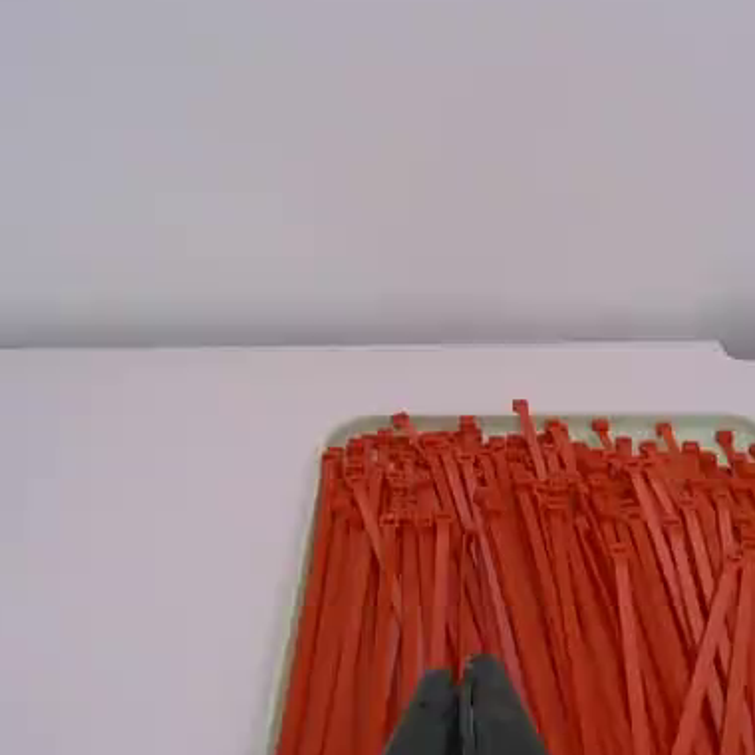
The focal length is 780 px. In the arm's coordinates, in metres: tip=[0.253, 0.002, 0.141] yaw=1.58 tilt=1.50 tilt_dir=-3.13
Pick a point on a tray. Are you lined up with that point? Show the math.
Tray: pixel (754, 430)
Spot straight below the gripper: below the image
Gap right in the image ≈ 0.175 m
Gap up in the image ≈ 0.330 m
Image right, in the arm's axes = (cos(yaw), sin(yaw)) = (cos(1.58), sin(1.58)) = (-0.009, 1.000)
Image up, in the arm's axes = (-sin(yaw), cos(yaw)) = (-1.000, -0.009)
Move = gap right × image right + gap up × image up = 0.175 × (-0.009, 1.000) + 0.330 × (-1.000, -0.009) = (-0.332, 0.172) m
New position = tip + move = (0.253, 0.002) + (-0.332, 0.172) = (-0.079, 0.174) m
Length of the move = √((-0.332)² + 0.172²) = 0.374 m
Lined up (within 0.02 m)? 0.374 ≥ 0.02, so no
